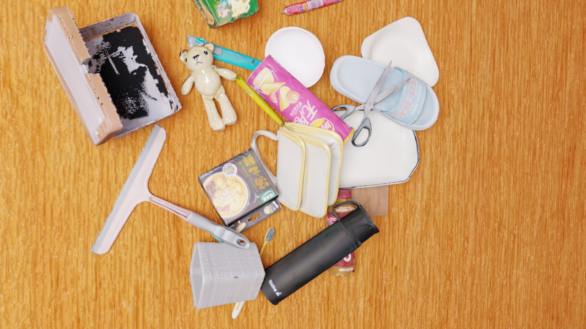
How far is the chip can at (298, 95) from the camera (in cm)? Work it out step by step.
Opposite edges: (257, 67), (344, 143)
Physical size parallel to the image plane ≈ 21.5 cm
Size in the image = √((344 − 257)² + (143 − 67)²) = 116 px
Focal length ≈ 420 px
Distance = focal length × physical size / size in the image = 420 × 21.5 / 116 = 77.8 cm
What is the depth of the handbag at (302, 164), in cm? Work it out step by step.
Opposite edges: (296, 122), (296, 211)
Physical size parallel to the image plane ≈ 16.4 cm
Size in the image = 211 − 122 = 89 px
Distance = focal length × physical size / size in the image = 420 × 16.4 / 89 = 77.4 cm
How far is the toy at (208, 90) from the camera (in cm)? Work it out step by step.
Opposite edges: (181, 50), (236, 120)
Physical size parallel to the image plane ≈ 15.9 cm
Size in the image = √((236 − 181)² + (120 − 50)²) = 89 px
Distance = focal length × physical size / size in the image = 420 × 15.9 / 89 = 75.0 cm
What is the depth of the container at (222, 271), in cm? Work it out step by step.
Opposite edges: (189, 275), (264, 275)
Physical size parallel to the image plane ≈ 13.5 cm
Size in the image = 264 − 189 = 75 px
Distance = focal length × physical size / size in the image = 420 × 13.5 / 75 = 75.6 cm
